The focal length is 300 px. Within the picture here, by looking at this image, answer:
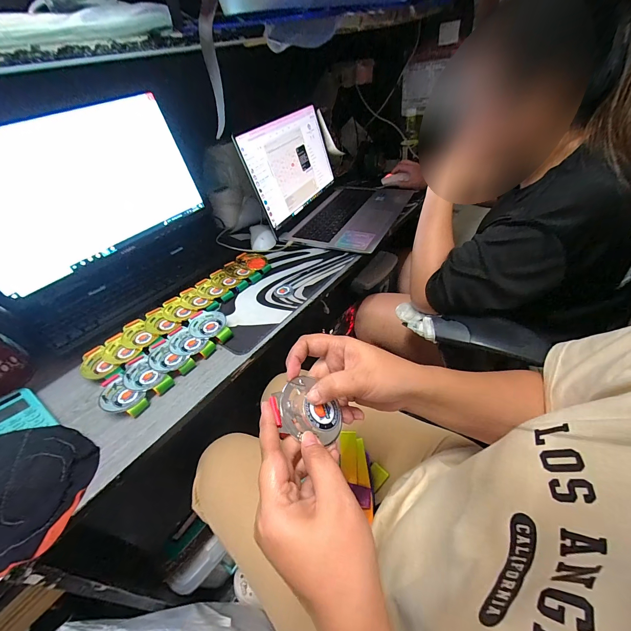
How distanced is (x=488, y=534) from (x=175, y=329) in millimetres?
512

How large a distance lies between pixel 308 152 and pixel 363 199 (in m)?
0.20

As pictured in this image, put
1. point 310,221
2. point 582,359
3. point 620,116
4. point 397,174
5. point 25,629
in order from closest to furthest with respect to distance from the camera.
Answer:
point 582,359 < point 25,629 < point 620,116 < point 310,221 < point 397,174

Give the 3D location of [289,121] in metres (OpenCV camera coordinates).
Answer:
(-0.066, -0.496, 0.769)

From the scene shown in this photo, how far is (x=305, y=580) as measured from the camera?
177mm

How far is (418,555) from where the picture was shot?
0.28 meters

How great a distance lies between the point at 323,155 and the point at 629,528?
0.98 metres

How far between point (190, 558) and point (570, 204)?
899 millimetres

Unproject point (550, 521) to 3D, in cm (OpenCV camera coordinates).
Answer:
(15.4, 13.5, 19.8)

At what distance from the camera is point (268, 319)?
1.808 ft

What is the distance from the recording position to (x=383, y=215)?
786 mm

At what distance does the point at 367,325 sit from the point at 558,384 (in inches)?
17.69

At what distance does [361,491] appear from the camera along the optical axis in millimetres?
425

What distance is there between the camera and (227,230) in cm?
82.9

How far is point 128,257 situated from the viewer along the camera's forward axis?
2.096 feet

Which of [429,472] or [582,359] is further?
[429,472]

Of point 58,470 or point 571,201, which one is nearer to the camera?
point 58,470

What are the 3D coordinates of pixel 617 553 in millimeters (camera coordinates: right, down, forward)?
(161, 127, 160)

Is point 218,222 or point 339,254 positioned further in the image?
point 218,222

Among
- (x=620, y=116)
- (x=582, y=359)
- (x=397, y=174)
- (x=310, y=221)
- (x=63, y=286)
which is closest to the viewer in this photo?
(x=582, y=359)

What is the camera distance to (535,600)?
165 millimetres

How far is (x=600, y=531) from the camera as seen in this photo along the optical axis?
0.573ft

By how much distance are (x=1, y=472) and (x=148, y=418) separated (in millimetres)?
163
